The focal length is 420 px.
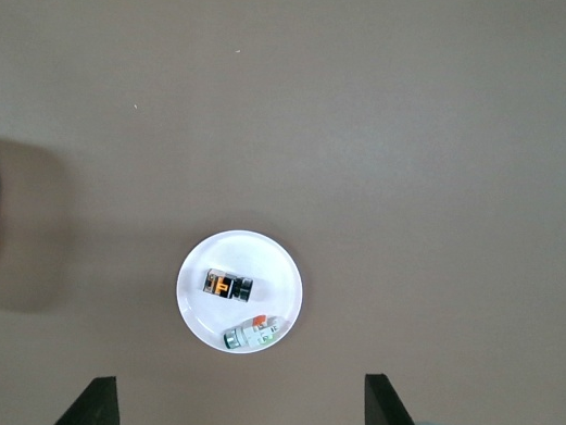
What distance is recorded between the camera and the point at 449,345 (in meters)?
0.636

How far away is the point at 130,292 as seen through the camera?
62.8 cm

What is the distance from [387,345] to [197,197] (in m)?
0.363

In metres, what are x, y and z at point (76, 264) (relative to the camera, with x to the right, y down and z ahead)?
(-0.315, 0.079, 0.624)

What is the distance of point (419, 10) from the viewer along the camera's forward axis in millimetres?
603

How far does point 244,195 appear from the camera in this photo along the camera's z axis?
0.619 meters

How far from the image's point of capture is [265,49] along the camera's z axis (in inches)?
23.84

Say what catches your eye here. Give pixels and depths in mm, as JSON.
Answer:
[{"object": "orange switch", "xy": [228, 286], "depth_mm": 598}, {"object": "pink plate", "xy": [277, 266], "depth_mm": 623}]

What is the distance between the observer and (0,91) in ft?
1.989

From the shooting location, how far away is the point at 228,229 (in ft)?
2.044

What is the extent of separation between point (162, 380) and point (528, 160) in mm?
639

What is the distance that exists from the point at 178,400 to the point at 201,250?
243 millimetres

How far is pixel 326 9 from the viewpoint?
602 mm

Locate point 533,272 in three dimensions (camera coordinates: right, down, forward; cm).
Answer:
(37.2, 8.9, 62.9)

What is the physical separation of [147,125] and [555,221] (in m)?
0.614
